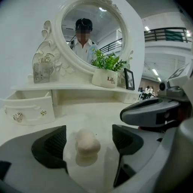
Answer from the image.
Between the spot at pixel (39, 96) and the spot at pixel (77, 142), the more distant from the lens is the spot at pixel (39, 96).
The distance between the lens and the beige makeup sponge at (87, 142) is 0.102 m.
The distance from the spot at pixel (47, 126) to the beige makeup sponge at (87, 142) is 0.115 m.
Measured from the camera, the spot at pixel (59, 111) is 0.175 m away.
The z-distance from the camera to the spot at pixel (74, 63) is 0.243 m.
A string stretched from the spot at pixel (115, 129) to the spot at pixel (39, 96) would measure 0.224 m.
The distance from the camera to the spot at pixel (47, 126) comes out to 0.107 m.
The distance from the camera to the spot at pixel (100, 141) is 0.116 m.
